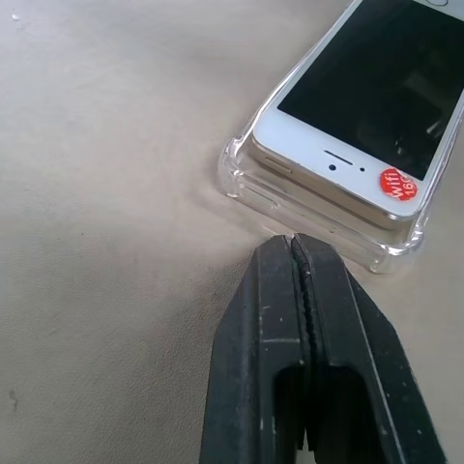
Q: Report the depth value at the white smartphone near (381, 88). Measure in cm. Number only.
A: 12.8
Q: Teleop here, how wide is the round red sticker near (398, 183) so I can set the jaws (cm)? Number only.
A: 1.1
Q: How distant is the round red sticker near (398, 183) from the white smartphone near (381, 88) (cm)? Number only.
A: 3.9
